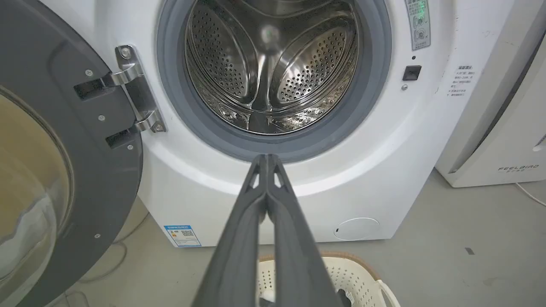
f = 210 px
Query: What's the camera depth reading for the point at (68, 75)? Roughly is fine.
Result: 230mm
Query: The point at (382, 160) — depth? Roughly is fine.
Result: 384mm
Query: How much extra distance from the camera does the point at (144, 247) have compared with the point at (98, 122)? Roughly is fine.
Result: 360mm
Query: Kindly provide the distance between the point at (382, 160) and the point at (193, 215). Roughly is fine.
Result: 426mm
Query: distance from camera to the point at (193, 215)? Roughly is fine.
Result: 491mm
Query: Tell me the distance between the camera and the point at (403, 149). Roughly is fine.
Result: 367mm
